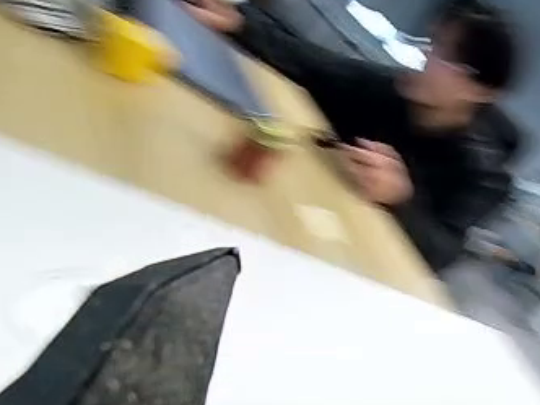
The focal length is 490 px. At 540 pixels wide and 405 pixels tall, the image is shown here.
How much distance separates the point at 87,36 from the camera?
0.599 metres

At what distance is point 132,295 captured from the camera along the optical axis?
7.2cm

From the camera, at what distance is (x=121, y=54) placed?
593 millimetres

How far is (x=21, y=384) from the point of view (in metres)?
0.063

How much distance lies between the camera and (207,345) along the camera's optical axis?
0.091 meters

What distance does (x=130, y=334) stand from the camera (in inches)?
2.65

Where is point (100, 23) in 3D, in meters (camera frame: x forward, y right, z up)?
(0.634, -0.190, 0.207)

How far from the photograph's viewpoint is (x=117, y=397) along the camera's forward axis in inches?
2.58

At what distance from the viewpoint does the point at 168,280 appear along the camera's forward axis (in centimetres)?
7.7

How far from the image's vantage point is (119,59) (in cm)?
59.7
